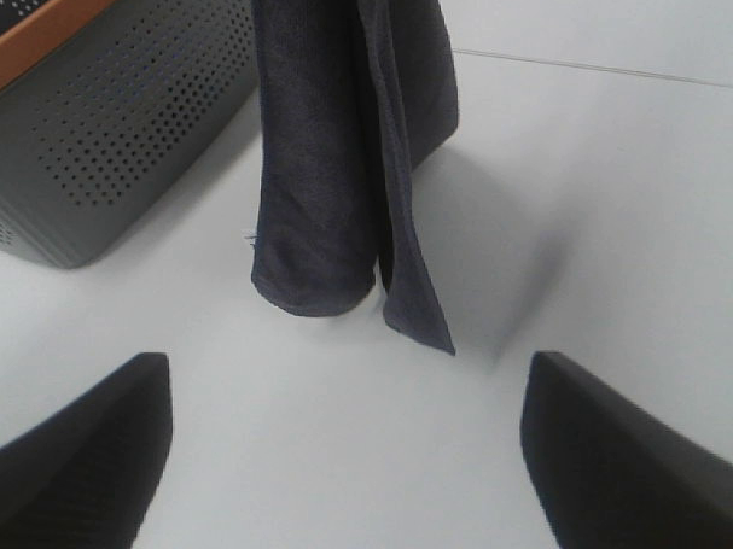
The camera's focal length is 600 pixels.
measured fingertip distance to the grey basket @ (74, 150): 43.5 cm.
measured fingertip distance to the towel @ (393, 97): 16.9 cm.
